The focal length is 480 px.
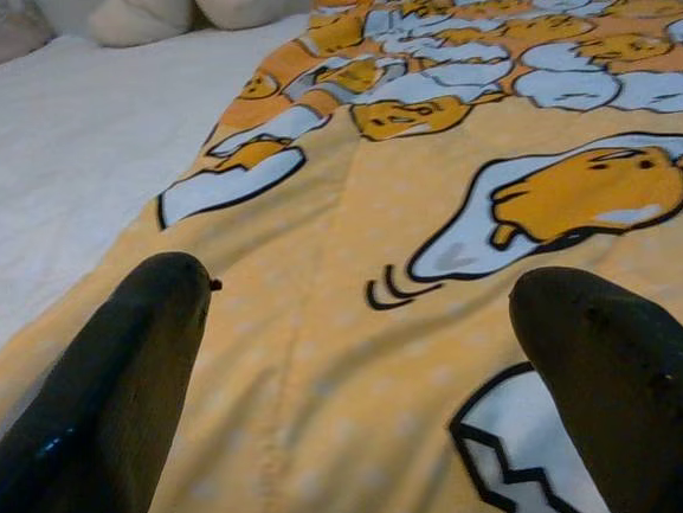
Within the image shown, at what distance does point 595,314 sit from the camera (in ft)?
0.258

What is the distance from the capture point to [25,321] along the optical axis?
347mm

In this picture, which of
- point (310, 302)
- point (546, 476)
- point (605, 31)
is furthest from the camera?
point (605, 31)

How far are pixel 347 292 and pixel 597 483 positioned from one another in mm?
224

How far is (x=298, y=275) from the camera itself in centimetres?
30.7

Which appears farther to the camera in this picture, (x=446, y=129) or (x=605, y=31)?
(x=605, y=31)

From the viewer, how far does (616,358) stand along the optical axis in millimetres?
73

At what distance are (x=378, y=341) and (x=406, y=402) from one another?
3.8cm

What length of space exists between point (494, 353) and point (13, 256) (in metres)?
0.412

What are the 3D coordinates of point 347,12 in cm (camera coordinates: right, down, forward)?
(1.2, -54.6, 105.7)

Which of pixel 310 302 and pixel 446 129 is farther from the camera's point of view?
pixel 446 129

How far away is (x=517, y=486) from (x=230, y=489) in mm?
137

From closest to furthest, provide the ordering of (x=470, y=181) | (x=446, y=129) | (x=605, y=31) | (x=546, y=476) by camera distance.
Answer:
1. (x=546, y=476)
2. (x=470, y=181)
3. (x=446, y=129)
4. (x=605, y=31)

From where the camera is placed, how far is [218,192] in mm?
413

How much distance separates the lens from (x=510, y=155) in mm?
419

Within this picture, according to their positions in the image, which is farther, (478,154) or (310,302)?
(478,154)

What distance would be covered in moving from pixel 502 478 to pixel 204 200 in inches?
11.93

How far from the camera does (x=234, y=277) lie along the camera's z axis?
1.038 feet

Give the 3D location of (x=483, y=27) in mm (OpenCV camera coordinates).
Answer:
(244, -394, 823)

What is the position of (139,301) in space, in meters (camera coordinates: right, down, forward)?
(-0.033, 0.007, 0.077)

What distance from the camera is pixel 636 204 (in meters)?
0.332

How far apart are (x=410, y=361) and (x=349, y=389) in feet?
0.118

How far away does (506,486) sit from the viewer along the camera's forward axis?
9.08 inches
